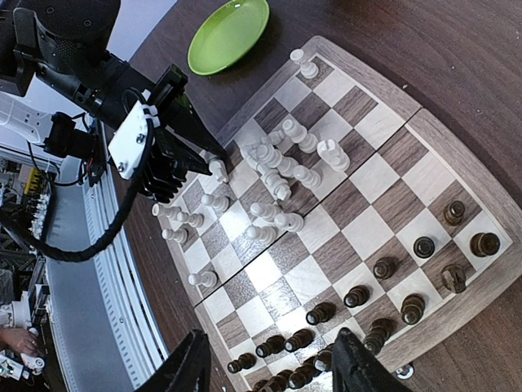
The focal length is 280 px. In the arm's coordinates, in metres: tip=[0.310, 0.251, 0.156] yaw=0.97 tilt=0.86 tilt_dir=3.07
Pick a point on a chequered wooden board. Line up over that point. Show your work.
Chequered wooden board: pixel (367, 214)
Spot straight below the gripper: (351, 306)
Offset right in the image ~ 0.018 m
Offset up in the image ~ 0.067 m
Image right, in the arm's axes = (cos(yaw), sin(yaw)) = (cos(0.97), sin(0.97)) = (0.565, 0.825)
Image up, in the arm's axes = (-sin(yaw), cos(yaw)) = (-0.825, 0.565)
Move = offset right * image right + offset up * image up = 0.018 * (0.565, 0.825) + 0.067 * (-0.825, 0.565) = (-0.045, 0.053) m
Goal = tip + move = (0.310, 0.251) + (-0.045, 0.053) = (0.265, 0.304) m
Length of the move = sqrt((-0.045)**2 + 0.053**2) = 0.070 m
Lined up already (within 0.02 m)? 0.070 >= 0.02, so no
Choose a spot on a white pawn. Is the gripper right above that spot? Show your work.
White pawn: pixel (220, 203)
Spot straight below the gripper: (351, 306)
Offset right in the image ~ -0.119 m
Offset up in the image ~ 0.096 m
Image right, in the arm's axes = (cos(yaw), sin(yaw)) = (cos(0.97), sin(0.97)) = (0.565, 0.825)
Image up, in the arm's axes = (-sin(yaw), cos(yaw)) = (-0.825, 0.565)
Move = offset right * image right + offset up * image up = -0.119 * (0.565, 0.825) + 0.096 * (-0.825, 0.565) = (-0.146, -0.044) m
Goal = tip + move = (0.310, 0.251) + (-0.146, -0.044) = (0.164, 0.207) m
Length of the move = sqrt((-0.146)**2 + (-0.044)**2) = 0.152 m
Lined up (within 0.02 m)? 0.152 >= 0.02, so no
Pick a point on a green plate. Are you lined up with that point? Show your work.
Green plate: pixel (234, 28)
Spot straight below the gripper: (351, 306)
Offset right in the image ~ -0.124 m
Offset up in the image ~ 0.370 m
Image right, in the arm's axes = (cos(yaw), sin(yaw)) = (cos(0.97), sin(0.97)) = (0.565, 0.825)
Image up, in the arm's axes = (-sin(yaw), cos(yaw)) = (-0.825, 0.565)
Move = offset right * image right + offset up * image up = -0.124 * (0.565, 0.825) + 0.370 * (-0.825, 0.565) = (-0.375, 0.107) m
Goal = tip + move = (0.310, 0.251) + (-0.375, 0.107) = (-0.065, 0.358) m
Length of the move = sqrt((-0.375)**2 + 0.107**2) = 0.390 m
Lined up (within 0.02 m)? 0.390 >= 0.02, so no
